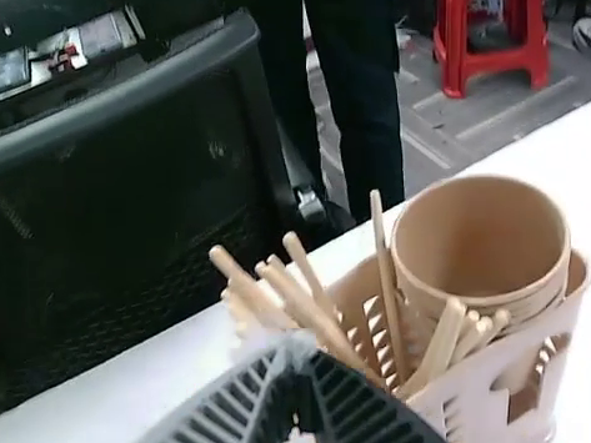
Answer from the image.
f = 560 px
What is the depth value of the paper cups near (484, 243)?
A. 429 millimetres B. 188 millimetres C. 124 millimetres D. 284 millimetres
D.
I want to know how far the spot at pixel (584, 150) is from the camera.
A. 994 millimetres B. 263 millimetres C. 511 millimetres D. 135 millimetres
C.
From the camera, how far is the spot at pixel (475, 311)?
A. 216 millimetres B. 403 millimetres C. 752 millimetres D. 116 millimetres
A.
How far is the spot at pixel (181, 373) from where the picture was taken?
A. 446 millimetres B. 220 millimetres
A.
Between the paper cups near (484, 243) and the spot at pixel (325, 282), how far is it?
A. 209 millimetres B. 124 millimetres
A.
